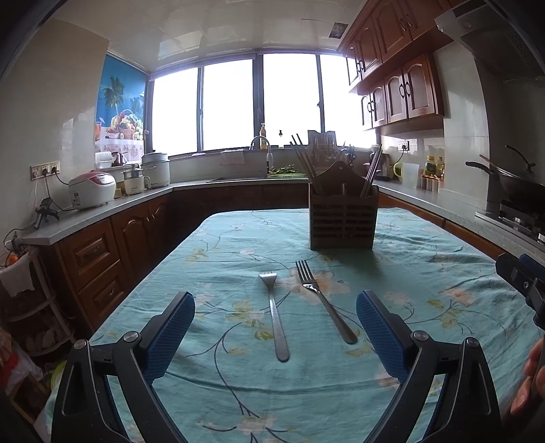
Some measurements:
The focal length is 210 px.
brown wooden utensil holder visible? True or false?
=> True.
depth of the long fork
[millimeters] Don't use digits. If it isn't there, say can't see it.
=> Two hundred ninety-two millimetres.
i need the depth for the spot at (207, 309)
[millimeters] Don't use digits.
=> Two hundred eighty-nine millimetres.
Can you estimate how far the teal floral tablecloth located at (238, 391) is from the spot at (323, 403), in millimeters? Don't use digits. If it isn't there, say can't see it.
=> Eighty millimetres.
What's the depth of the spot at (151, 109) in this frame, in millimeters? Don't use digits.
=> One thousand eight hundred thirty-two millimetres.
Point to a short fork. If it isn't there, say can't see it.
=> (275, 317)
